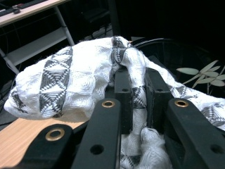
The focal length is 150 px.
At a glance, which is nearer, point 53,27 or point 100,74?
point 100,74

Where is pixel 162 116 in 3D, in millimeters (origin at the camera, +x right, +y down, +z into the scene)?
(28, 18, 83)

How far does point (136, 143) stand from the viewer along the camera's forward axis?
8.8 cm

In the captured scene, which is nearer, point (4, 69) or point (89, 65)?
point (89, 65)

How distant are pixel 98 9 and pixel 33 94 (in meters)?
2.167

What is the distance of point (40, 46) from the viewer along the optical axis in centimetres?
187.8

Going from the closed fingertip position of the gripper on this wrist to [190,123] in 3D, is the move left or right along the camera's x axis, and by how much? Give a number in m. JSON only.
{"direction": "right", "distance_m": 0.018}

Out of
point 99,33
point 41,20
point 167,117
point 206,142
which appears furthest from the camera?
point 99,33

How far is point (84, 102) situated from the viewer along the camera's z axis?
9.6cm

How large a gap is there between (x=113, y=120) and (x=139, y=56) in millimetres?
58

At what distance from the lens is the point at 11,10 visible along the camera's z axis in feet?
4.808

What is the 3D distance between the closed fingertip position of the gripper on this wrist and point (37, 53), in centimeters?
201.8

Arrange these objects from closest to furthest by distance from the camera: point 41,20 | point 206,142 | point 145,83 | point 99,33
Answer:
point 206,142, point 145,83, point 41,20, point 99,33

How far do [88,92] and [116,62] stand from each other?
0.030 meters

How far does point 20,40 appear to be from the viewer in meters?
1.793

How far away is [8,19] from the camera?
1331mm

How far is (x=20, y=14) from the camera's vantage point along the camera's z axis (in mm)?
1362

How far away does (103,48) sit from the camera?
10.7 cm

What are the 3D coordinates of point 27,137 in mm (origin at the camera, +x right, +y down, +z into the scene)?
(-213, 134, 403)

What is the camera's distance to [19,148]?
1.259 ft

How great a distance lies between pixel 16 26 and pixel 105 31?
117.5 centimetres

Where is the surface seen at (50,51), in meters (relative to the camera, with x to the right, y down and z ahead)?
(-0.859, -0.461, 2.221)

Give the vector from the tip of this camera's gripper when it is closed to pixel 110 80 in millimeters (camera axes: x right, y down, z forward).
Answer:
(-15, 1, -3)

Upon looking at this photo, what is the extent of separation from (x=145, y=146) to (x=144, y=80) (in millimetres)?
42

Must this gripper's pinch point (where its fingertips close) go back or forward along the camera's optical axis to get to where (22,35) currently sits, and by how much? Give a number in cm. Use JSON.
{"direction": "forward", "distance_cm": 168.0}

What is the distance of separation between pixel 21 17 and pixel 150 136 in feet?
5.297

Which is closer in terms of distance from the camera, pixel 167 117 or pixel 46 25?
pixel 167 117
